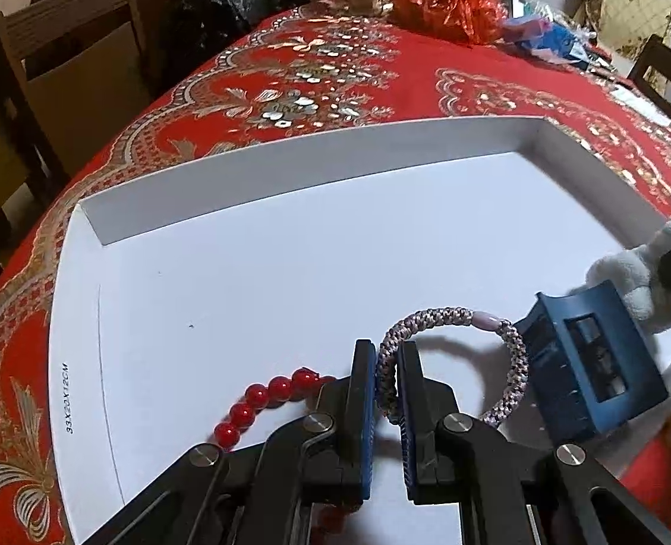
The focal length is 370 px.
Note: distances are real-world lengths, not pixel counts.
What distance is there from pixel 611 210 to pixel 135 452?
32.3cm

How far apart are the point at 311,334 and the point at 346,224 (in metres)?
0.07

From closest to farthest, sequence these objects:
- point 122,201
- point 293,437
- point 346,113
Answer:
point 293,437
point 122,201
point 346,113

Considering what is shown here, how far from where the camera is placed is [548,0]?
177.9 centimetres

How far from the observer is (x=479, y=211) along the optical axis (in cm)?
21.1

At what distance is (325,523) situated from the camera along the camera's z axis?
0.330ft

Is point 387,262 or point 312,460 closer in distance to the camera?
point 312,460

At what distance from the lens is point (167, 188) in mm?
179

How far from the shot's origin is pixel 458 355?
14.9 cm

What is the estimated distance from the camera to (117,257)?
177 millimetres

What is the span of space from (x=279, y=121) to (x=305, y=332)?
0.19 metres

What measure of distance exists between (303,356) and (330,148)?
122 mm

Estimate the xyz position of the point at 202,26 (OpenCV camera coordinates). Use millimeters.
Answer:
(-292, -499, 596)

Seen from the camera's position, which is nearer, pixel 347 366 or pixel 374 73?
pixel 347 366

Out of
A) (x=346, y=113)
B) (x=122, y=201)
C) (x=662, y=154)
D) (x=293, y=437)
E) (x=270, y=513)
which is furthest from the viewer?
(x=662, y=154)

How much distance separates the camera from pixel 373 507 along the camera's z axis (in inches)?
4.26

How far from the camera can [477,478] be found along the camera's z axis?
0.06m

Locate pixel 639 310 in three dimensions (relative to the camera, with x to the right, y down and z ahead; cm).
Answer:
(14.0, 1.9, 12.6)

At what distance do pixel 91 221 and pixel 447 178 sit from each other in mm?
223

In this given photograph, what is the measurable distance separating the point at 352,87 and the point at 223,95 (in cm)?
12.7

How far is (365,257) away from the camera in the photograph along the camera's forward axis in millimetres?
183

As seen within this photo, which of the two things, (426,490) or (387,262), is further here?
(387,262)

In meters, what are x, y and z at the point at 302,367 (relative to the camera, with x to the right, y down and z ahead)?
(-0.014, 0.038, 0.144)
